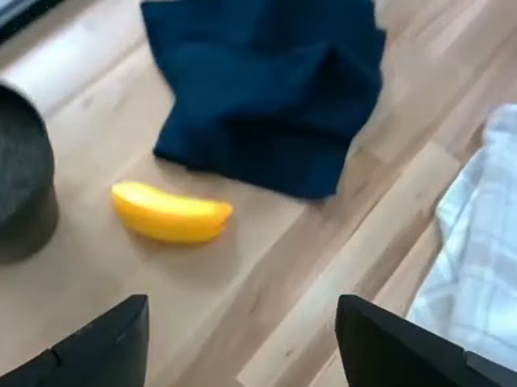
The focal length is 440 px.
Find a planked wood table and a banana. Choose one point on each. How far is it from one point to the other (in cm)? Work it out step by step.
Planked wood table: at (223, 331), depth ≈ 33.3 cm
Banana: at (170, 213), depth ≈ 32.4 cm
Difference across the image ≈ 9.8 cm
Depth difference = 33.3 - 32.4 = 0.9 cm
Straight-line distance = √(difference across the image² + depth difference²) = √(9.8² + 0.9²) = 9.8 cm
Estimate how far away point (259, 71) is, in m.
0.364
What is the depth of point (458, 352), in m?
0.075
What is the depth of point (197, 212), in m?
0.329
